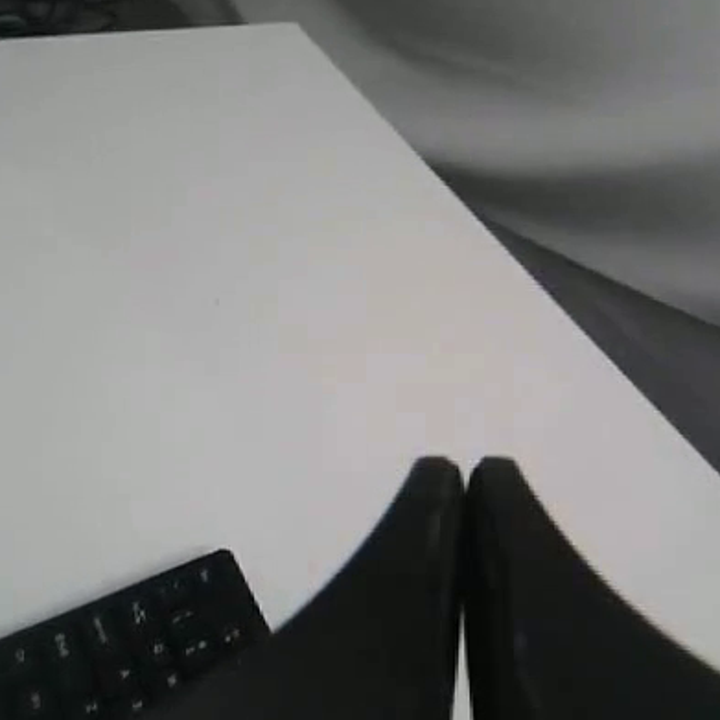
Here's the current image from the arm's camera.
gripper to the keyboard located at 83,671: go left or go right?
left

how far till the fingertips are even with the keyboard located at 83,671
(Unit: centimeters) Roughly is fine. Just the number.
27

